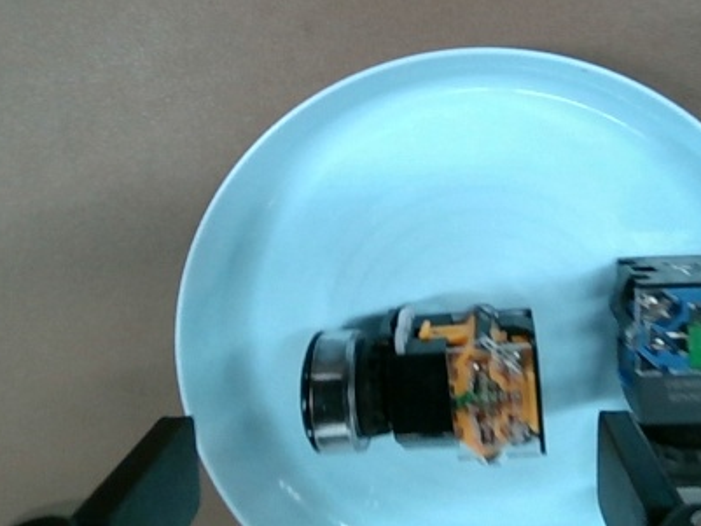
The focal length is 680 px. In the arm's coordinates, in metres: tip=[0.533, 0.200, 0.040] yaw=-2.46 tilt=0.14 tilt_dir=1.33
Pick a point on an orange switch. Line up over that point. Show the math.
Orange switch: at (457, 380)
Spot straight below the gripper: (415, 385)
Error right in the image ≈ 0.011 m
Error up in the image ≈ 0.001 m
Image right, in the arm's axes = (cos(yaw), sin(yaw)) = (cos(-2.46), sin(-2.46)) = (-0.777, -0.630)
Image up, in the arm's axes = (-sin(yaw), cos(yaw)) = (0.630, -0.777)
Move = error right * image right + error up * image up = 0.011 * (-0.777, -0.630) + 0.001 * (0.630, -0.777) = (-0.008, -0.008) m
Target = tip + move = (0.533, 0.200) + (-0.008, -0.008) = (0.525, 0.192) m
Distance to move = sqrt((-0.008)^2 + (-0.008)^2) = 0.011 m
Lined up already (within 0.02 m)? 0.011 < 0.02, so yes
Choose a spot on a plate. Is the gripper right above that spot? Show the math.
Plate: at (457, 166)
Spot straight below the gripper: (415, 385)
Error right in the image ≈ 0.009 m
Error up in the image ≈ 0.056 m
Image right, in the arm's axes = (cos(yaw), sin(yaw)) = (cos(-2.46), sin(-2.46)) = (-0.777, -0.630)
Image up, in the arm's axes = (-sin(yaw), cos(yaw)) = (0.630, -0.777)
Move = error right * image right + error up * image up = 0.009 * (-0.777, -0.630) + 0.056 * (0.630, -0.777) = (0.028, -0.049) m
Target = tip + move = (0.533, 0.200) + (0.028, -0.049) = (0.561, 0.151) m
Distance to move = sqrt(0.028^2 + (-0.049)^2) = 0.056 m
Lined up (within 0.02 m)? 0.056 >= 0.02, so no
